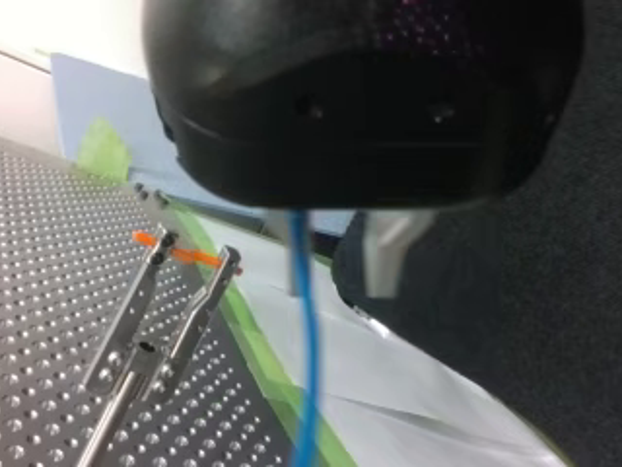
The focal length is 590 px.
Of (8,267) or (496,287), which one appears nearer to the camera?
(8,267)

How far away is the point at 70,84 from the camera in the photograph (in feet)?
3.635

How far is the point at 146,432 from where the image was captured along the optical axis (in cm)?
35.7

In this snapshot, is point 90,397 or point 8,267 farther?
point 8,267

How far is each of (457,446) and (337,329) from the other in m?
0.220

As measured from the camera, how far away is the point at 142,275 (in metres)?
0.191

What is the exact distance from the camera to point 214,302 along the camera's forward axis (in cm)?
20.5

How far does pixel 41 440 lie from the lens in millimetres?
309

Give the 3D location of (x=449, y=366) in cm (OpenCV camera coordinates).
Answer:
(19.6, 18.8, 83.3)

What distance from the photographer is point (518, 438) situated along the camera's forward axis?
689 millimetres

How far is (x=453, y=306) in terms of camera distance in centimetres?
83.8

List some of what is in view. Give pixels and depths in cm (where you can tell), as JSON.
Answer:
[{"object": "forked clip post", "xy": [207, 304], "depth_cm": 20.5}, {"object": "blue cable", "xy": [311, 390]}]

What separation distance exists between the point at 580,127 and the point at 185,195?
54.9 cm

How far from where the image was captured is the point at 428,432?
573 millimetres

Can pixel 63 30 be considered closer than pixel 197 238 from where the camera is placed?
No

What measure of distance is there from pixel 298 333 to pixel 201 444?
277 millimetres

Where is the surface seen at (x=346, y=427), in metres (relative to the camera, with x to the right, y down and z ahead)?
(0.030, 0.162, 0.492)

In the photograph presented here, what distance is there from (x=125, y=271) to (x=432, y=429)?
0.339 m
